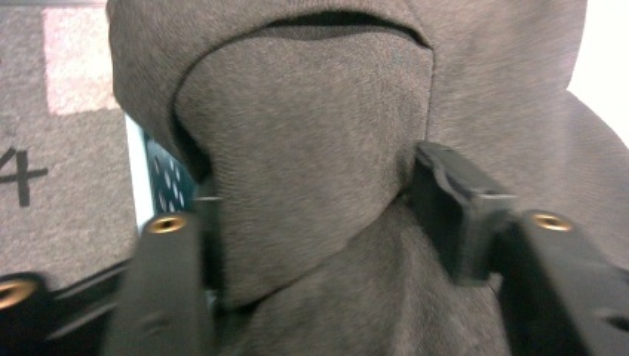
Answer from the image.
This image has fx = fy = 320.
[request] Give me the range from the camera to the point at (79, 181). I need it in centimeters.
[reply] 76.0 centimeters
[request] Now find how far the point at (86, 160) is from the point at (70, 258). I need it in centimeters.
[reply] 23.4 centimeters
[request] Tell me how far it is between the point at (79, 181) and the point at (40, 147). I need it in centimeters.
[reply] 12.8 centimeters
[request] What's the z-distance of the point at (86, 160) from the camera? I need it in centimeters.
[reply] 78.0 centimeters
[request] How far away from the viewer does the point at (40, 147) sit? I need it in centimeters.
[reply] 76.7 centimeters
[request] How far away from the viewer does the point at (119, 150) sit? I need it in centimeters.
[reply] 80.5 centimeters
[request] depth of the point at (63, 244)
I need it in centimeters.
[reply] 70.9 centimeters
